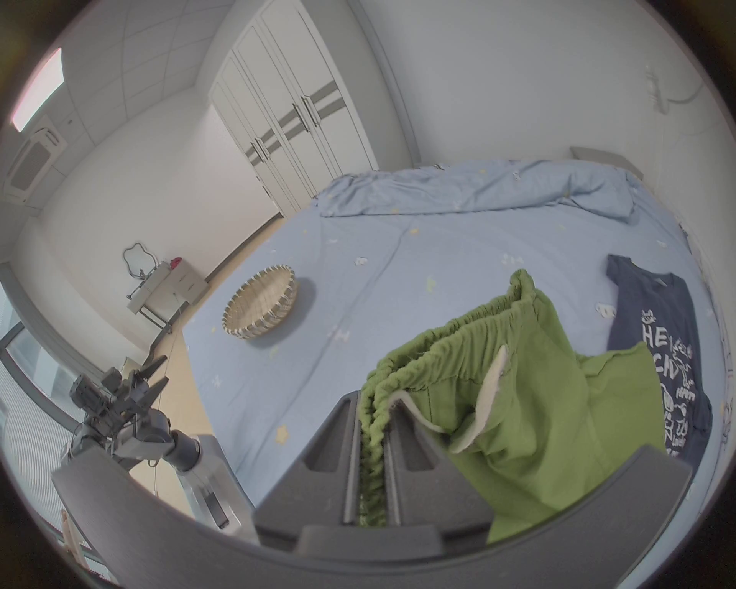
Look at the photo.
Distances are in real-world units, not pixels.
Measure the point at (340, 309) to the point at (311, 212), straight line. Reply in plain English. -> Around 92.4 cm.
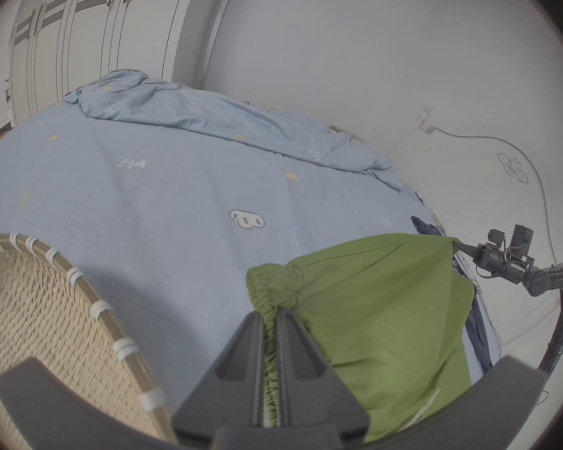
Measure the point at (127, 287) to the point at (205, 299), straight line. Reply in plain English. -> Around 7.9 cm.
